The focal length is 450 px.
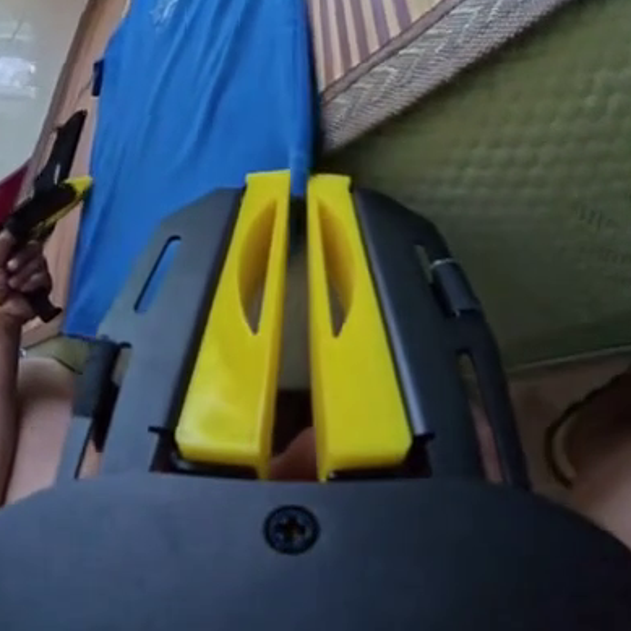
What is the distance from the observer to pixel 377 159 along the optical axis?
0.905ft

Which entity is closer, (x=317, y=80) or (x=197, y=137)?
(x=317, y=80)

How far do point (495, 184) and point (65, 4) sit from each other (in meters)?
3.048

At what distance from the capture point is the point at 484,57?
198mm

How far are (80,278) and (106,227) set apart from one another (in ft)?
0.514

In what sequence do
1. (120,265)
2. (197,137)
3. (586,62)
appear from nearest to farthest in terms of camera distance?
(586,62)
(197,137)
(120,265)

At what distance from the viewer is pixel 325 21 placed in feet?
1.014

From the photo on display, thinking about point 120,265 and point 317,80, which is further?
point 120,265

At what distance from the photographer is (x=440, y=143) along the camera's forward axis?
0.246 meters

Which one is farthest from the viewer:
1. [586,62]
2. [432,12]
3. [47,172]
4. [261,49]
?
[47,172]

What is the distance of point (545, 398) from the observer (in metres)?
0.929

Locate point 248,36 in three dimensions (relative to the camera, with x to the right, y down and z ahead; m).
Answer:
(-0.071, -0.291, 0.415)

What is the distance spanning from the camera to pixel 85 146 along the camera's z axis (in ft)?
4.098

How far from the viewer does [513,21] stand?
0.581 feet

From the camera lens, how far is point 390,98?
247 mm

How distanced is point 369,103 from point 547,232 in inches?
5.38

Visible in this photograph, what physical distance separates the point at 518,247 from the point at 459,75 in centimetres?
11.5

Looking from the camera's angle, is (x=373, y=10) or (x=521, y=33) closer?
(x=521, y=33)

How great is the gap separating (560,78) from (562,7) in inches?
1.39

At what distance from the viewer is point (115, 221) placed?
2.350 feet

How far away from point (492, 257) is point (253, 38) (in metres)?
0.331

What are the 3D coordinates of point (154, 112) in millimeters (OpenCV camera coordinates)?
(-257, -309, 639)

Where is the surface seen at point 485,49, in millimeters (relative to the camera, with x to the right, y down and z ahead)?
(89, -128, 192)
